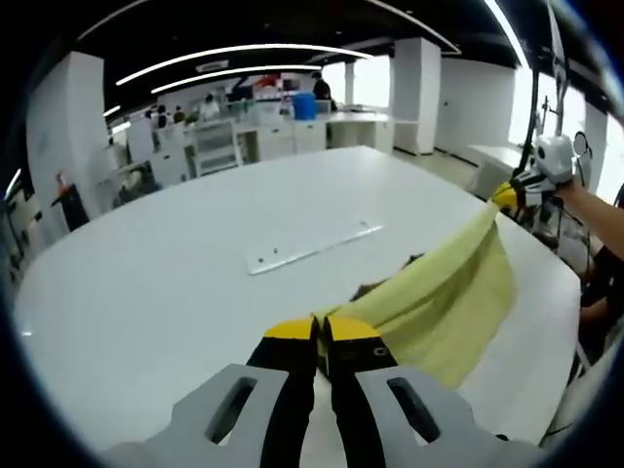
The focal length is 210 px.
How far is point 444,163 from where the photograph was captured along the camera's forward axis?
3.396 meters

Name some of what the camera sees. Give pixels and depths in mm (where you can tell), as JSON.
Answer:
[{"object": "pale yellow garment", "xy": [445, 296]}, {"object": "white table", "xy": [195, 253], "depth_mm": 369}]

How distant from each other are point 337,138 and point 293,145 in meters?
1.407

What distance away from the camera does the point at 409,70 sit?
2852 millimetres

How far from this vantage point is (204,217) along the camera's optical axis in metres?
0.479

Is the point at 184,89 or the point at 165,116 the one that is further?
the point at 184,89

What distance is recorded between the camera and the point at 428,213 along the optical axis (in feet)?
1.601

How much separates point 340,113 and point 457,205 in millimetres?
3310

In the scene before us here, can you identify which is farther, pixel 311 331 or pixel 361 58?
pixel 361 58

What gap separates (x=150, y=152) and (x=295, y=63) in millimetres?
6019

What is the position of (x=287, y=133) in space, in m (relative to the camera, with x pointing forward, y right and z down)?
(2.062, -0.361, -1.054)

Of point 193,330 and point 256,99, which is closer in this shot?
point 193,330

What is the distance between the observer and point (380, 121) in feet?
8.328

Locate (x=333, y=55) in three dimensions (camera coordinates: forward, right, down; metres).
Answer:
(4.632, 0.413, -5.330)

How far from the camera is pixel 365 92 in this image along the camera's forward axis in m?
4.704

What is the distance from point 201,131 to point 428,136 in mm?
4014

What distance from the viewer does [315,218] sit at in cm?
46.6

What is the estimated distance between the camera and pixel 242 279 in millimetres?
323
